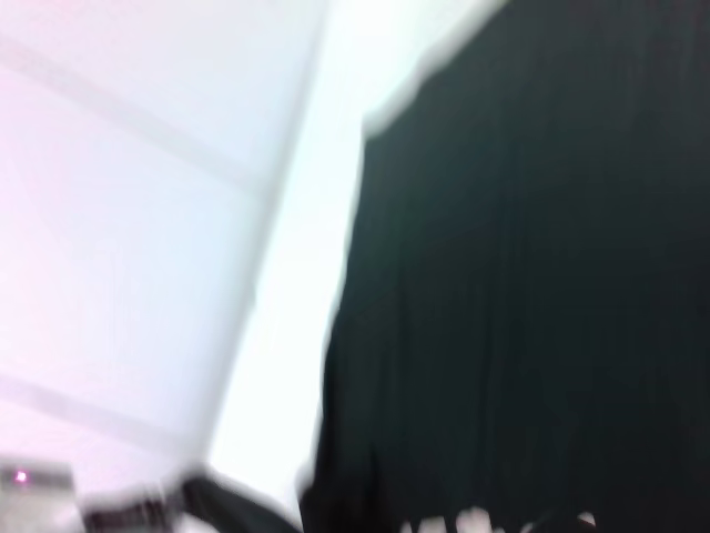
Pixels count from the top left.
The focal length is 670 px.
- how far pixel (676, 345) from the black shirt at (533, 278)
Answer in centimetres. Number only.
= 13.1
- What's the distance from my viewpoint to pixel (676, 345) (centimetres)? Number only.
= 33.2
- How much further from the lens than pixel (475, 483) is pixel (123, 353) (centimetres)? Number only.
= 53.3
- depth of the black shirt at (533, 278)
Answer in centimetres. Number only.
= 45.3
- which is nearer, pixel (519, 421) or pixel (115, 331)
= pixel (519, 421)
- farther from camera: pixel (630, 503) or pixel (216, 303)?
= pixel (216, 303)
